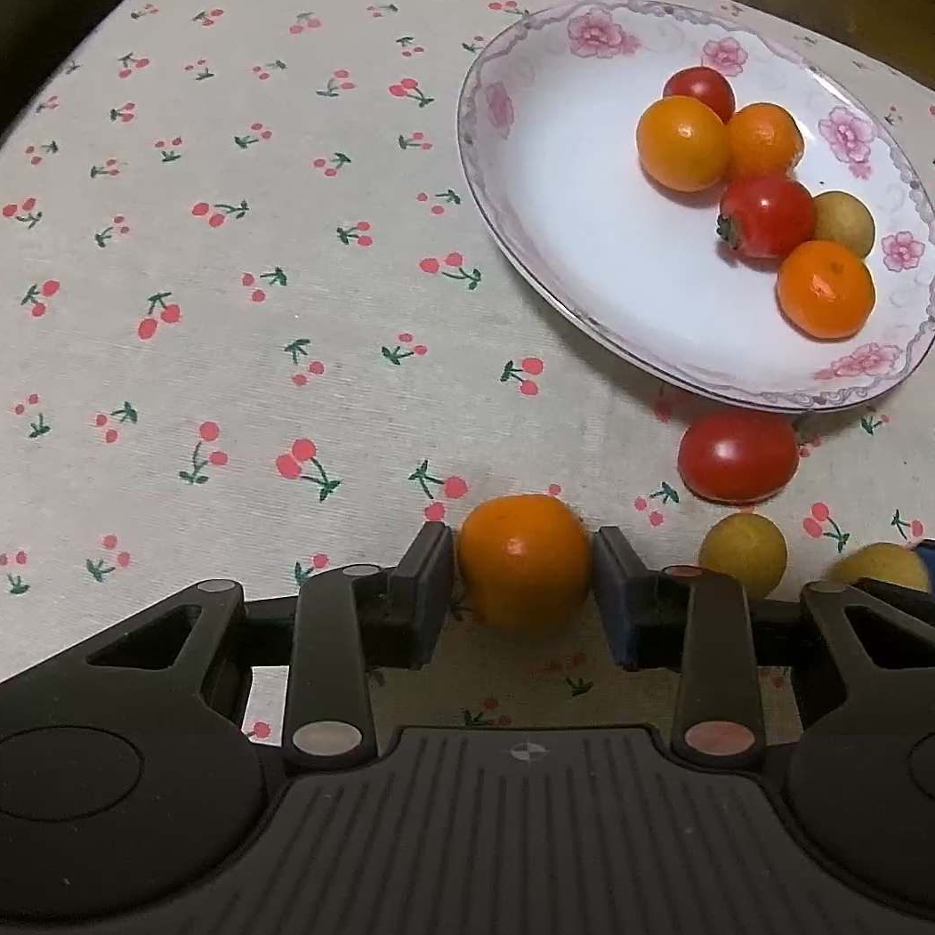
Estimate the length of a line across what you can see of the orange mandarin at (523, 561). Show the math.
Real size ≈ 3.2 cm
Opposite edges: (521, 495), (527, 634)
Size in the image = √((527 − 521)² + (634 − 495)²) = 139 px
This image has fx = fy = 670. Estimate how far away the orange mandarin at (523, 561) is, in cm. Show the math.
Depth = focal length × real size / size in the image = 670 × 3.2 / 139 = 15.4 cm
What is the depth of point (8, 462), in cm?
15.4
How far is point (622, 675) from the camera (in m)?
0.170
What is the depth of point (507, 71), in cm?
21.8
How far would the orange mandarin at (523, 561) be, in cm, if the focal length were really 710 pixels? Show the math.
Depth = focal length × real size / size in the image = 710 × 3.2 / 139 = 16.3 cm
